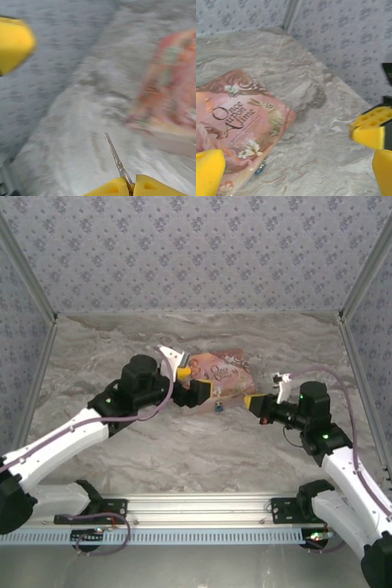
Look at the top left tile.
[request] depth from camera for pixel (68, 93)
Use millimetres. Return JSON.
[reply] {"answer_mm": 729}
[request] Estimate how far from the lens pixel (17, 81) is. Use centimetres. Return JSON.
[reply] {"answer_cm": 77.0}
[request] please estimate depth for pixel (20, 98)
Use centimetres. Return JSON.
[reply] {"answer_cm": 78.3}
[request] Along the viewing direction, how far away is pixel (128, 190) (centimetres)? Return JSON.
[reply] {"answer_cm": 7.6}
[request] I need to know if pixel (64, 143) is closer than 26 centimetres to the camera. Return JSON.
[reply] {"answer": false}
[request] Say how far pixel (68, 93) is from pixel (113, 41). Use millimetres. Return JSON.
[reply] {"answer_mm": 227}
